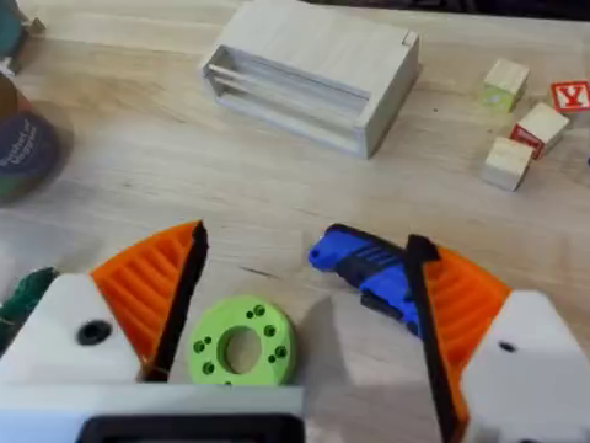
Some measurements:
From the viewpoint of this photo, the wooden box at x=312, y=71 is 41 cm away.
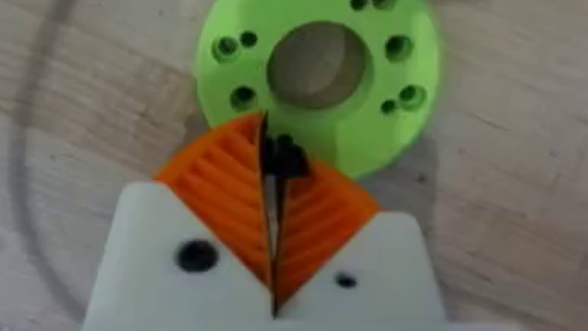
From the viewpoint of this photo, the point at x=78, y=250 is 23 cm away.
